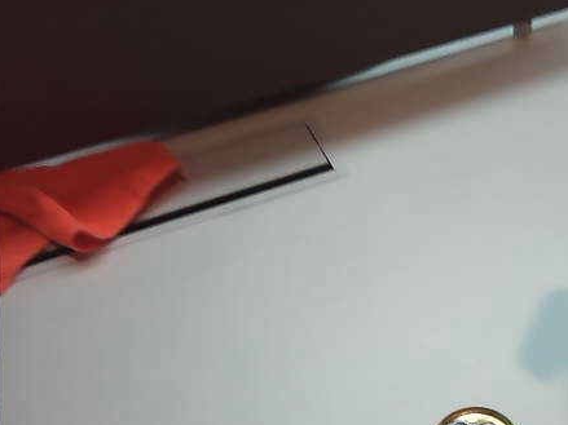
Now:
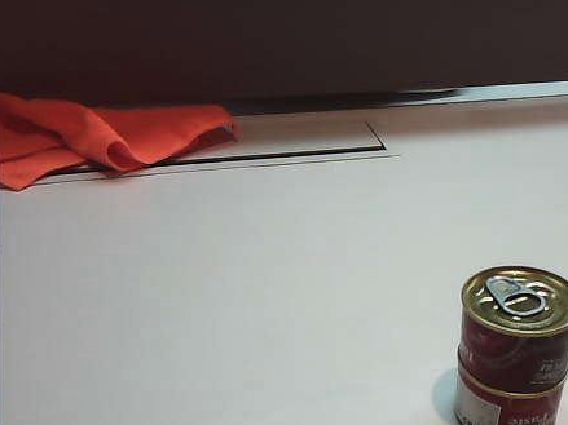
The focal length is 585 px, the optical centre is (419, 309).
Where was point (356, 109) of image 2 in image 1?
[293, 103]
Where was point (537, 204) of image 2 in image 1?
[484, 227]
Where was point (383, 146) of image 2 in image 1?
[329, 164]
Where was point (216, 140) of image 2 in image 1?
[168, 183]
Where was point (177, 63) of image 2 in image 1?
[106, 107]
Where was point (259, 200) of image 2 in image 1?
[228, 269]
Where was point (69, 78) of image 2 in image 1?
[2, 145]
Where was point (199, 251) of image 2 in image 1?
[191, 349]
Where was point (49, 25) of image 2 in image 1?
out of view
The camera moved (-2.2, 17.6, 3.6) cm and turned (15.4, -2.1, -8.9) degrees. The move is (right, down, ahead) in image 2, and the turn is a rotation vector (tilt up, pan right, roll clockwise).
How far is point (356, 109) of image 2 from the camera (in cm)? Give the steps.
Same point in image 1: (293, 103)
Lens distortion: small
Without the rotation = (293, 103) rotated by (-15.4, 2.1, 8.9) degrees = (341, 254)
Shift in y = 254 - 109 = 145 px
Pixels from centre = 254 - 309 = -55 px
Depth = (focal length × move down - pixels from centre × move ahead) / shift = (585 × 17.6 - (-55) × 3.6) / 145 = (10296 - (-198)) / 145 = 10494 / 145 = 72.4 cm
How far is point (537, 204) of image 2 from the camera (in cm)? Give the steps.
Same point in image 1: (484, 227)
Lens distortion: small
Without the rotation = (484, 227) rotated by (-15.4, 2.1, 8.9) degrees = (506, 397)
Shift in y = 397 - 204 = 193 px
Pixels from centre = 397 - 309 = 88 px
Depth = (focal length × move down - pixels from centre × move ahead) / shift = (585 × 17.6 - 88 × 3.6) / 193 = (10296 - 316.8) / 193 = 9979.2 / 193 = 51.7 cm
